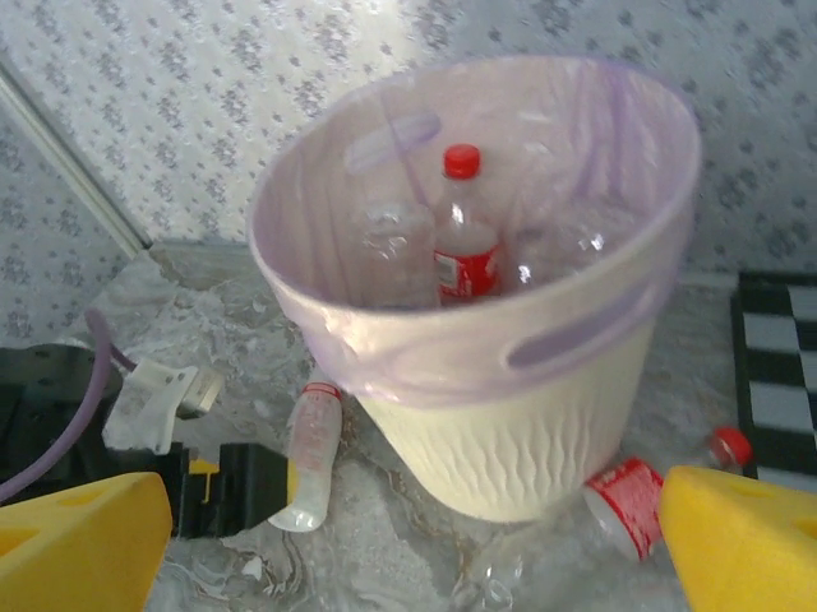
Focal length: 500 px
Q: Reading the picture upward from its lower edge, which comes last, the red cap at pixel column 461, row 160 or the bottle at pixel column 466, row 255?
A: the red cap
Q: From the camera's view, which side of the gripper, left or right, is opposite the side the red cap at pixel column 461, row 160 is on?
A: left
